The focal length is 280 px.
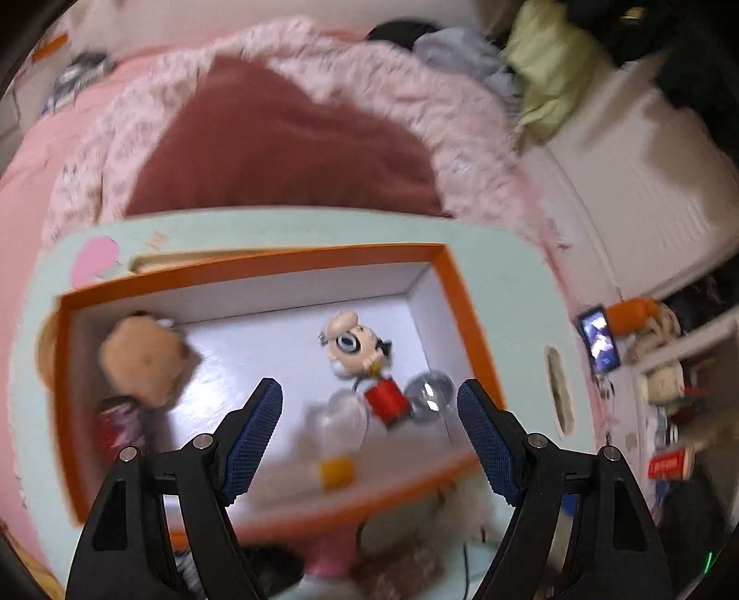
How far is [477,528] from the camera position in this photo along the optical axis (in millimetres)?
160

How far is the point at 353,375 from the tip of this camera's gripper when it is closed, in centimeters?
4.3

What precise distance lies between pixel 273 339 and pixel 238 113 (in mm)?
213

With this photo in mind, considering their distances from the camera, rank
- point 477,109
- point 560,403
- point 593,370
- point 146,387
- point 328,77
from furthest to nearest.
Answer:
point 477,109, point 593,370, point 328,77, point 560,403, point 146,387

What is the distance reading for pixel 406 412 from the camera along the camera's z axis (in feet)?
0.556

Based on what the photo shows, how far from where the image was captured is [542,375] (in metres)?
0.229

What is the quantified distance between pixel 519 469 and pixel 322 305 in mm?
162

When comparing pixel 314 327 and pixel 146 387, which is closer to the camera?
pixel 146 387

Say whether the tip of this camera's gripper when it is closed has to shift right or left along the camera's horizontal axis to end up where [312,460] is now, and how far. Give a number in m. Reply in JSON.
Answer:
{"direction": "left", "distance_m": 0.034}

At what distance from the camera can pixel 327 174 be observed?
0.220m

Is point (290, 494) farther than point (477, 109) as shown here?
No

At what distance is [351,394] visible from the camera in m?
0.180

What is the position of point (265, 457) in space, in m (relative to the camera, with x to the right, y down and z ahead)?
(-0.062, 0.090, 0.150)

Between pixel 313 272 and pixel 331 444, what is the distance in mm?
106

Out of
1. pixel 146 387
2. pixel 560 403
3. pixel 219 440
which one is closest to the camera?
pixel 219 440

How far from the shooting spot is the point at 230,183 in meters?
0.200

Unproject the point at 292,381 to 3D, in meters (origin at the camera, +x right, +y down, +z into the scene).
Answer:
(-0.048, 0.045, 0.173)

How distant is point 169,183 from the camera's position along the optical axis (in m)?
0.190

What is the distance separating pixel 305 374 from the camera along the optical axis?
0.178m

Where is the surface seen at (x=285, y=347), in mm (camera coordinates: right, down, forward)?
(-54, 25, 180)

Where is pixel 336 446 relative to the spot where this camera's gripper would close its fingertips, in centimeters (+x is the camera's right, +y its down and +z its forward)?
(-1.9, 5.1, 3.4)

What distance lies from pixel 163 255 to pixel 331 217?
0.144m

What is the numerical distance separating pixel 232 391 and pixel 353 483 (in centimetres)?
9.6

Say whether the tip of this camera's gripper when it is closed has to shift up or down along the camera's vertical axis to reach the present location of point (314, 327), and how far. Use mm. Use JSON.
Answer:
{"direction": "up", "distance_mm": 23}

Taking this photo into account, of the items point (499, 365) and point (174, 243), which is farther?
point (499, 365)

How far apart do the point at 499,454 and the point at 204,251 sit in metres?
0.221

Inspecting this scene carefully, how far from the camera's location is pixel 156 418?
0.446 feet
